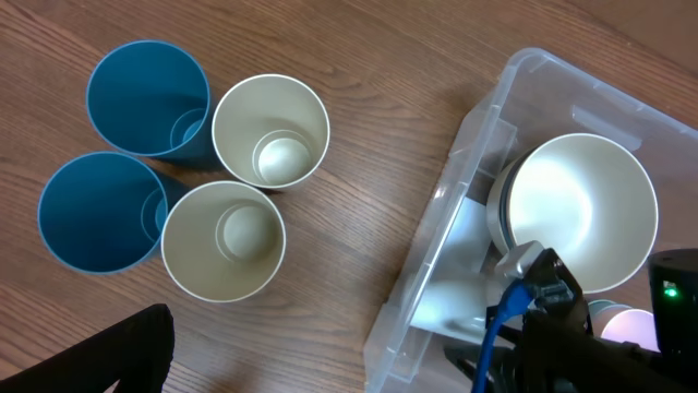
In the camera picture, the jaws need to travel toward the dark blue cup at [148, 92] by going up.
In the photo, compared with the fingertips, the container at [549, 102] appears higher.
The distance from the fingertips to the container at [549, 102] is 395 millimetres.
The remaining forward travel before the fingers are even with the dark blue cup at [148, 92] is 268 millimetres.
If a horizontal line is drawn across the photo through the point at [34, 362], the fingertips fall above it.
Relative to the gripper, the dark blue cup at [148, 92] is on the left.
